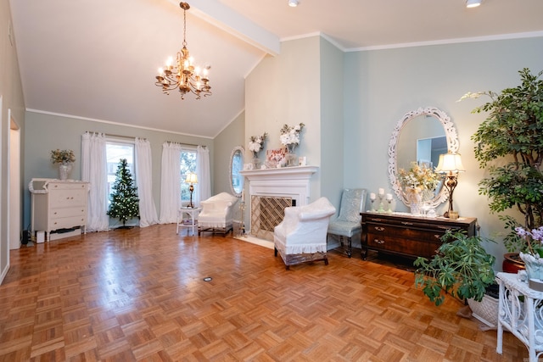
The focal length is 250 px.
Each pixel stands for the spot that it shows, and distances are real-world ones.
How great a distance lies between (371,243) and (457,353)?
2.00 m

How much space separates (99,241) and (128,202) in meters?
1.38

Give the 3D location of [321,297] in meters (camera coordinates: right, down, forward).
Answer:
(0.52, 1.20, 2.55)

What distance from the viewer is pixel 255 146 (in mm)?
5129

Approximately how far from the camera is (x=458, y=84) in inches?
140

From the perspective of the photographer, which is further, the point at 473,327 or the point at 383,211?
the point at 383,211

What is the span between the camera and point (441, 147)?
142 inches

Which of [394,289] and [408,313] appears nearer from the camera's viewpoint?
[408,313]

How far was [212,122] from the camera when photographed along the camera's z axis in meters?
7.41

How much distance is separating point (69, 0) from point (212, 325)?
461 centimetres

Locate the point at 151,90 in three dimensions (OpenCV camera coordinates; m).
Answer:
(-2.69, -2.03, 5.55)

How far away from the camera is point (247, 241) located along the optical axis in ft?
16.2

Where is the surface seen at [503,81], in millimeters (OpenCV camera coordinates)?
(3047, -1304, 3254)

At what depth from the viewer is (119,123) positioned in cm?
642

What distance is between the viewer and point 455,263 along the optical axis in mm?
2105

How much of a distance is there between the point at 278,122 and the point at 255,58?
1649 mm

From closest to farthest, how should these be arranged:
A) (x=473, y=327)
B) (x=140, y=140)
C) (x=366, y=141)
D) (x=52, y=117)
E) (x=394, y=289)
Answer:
1. (x=473, y=327)
2. (x=394, y=289)
3. (x=366, y=141)
4. (x=52, y=117)
5. (x=140, y=140)

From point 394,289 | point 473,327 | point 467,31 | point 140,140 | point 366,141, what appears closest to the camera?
point 473,327

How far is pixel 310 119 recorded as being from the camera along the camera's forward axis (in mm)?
4262

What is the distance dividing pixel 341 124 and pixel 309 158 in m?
0.96

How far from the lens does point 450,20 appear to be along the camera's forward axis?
3.18m

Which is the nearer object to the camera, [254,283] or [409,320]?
[409,320]

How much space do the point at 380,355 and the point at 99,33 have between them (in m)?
5.57
